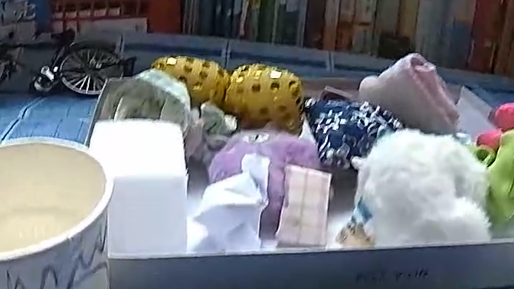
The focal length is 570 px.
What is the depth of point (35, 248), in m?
0.152
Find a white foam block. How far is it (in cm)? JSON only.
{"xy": [141, 156], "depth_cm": 26.8}
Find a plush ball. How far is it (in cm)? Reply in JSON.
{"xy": [264, 94], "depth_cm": 35.8}
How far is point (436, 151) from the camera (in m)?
0.301
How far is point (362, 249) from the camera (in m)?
0.255
